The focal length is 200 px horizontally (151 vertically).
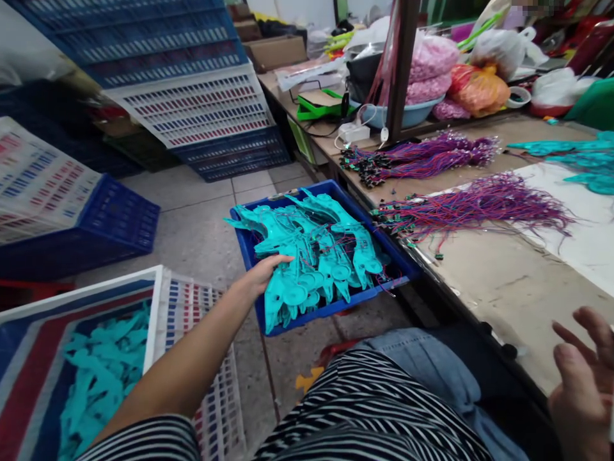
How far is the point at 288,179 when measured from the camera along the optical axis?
1687mm

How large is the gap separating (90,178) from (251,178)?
35.16 inches

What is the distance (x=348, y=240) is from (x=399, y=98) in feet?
1.653

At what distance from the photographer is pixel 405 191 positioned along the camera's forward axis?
0.467m

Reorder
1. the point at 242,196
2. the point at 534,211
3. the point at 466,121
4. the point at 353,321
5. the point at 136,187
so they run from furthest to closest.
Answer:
the point at 136,187
the point at 242,196
the point at 353,321
the point at 466,121
the point at 534,211

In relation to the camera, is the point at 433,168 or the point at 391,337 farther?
the point at 433,168

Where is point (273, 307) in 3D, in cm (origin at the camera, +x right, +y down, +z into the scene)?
(-5.4, 17.1, 35.7)

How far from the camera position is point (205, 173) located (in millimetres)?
1854

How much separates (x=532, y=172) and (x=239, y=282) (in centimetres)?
73.9

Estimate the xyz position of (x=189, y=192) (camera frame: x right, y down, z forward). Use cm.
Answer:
(-99.1, -43.3, 196.4)

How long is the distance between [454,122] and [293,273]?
2.618ft

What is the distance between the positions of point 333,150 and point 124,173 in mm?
2244

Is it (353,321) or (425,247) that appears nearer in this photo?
(425,247)

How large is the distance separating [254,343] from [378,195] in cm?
104.6

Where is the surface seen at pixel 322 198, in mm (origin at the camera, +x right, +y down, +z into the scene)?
(51, -130, 629)

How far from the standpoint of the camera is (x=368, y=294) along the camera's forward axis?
0.400 metres

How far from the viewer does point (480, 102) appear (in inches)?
20.27

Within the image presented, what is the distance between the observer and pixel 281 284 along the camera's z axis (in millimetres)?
390

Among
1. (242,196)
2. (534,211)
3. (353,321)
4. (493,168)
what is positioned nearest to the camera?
(534,211)

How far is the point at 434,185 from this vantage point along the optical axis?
0.462 m

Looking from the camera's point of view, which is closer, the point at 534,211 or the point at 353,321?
the point at 534,211

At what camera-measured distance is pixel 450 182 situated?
451 millimetres

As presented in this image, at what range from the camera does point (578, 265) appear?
0.279 m
